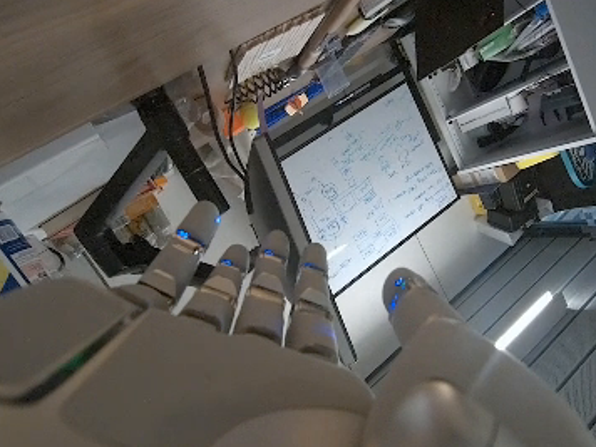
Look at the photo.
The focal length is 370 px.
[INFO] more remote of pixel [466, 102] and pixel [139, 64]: pixel [466, 102]
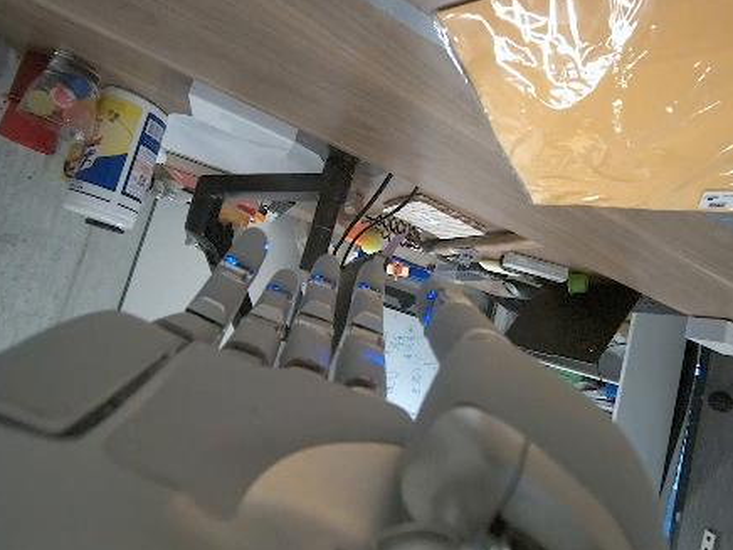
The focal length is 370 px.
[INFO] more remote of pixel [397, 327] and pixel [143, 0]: pixel [397, 327]
